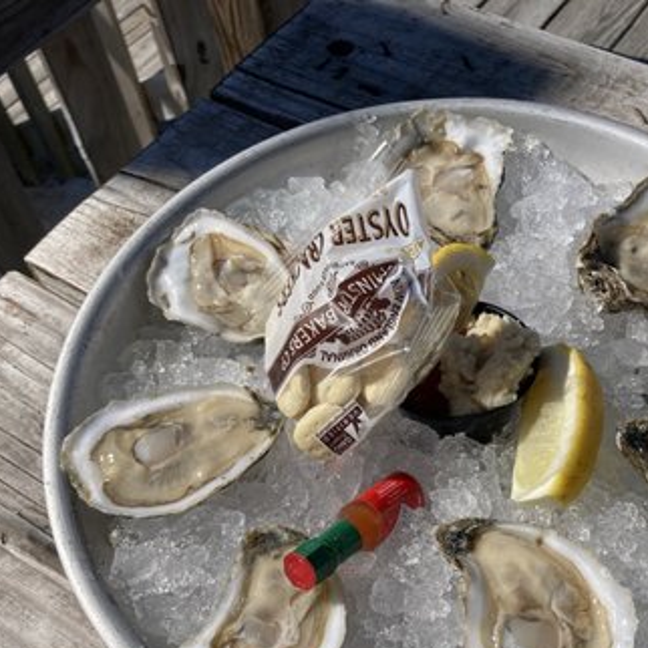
From the image, the width of the lemon wedge at (558, 429) is estimated at 0.027 m.
To fit around the mini hot sauce bottle at (353, 530), the fingers should spread 0.016 m.
A string stretched from the plastic packet of oyster crackers at (357, 320) to the mini hot sauce bottle at (353, 530) would measure 0.068 m.
The object referred to as the mini hot sauce bottle at (353, 530) is roughly 0.052 m long.
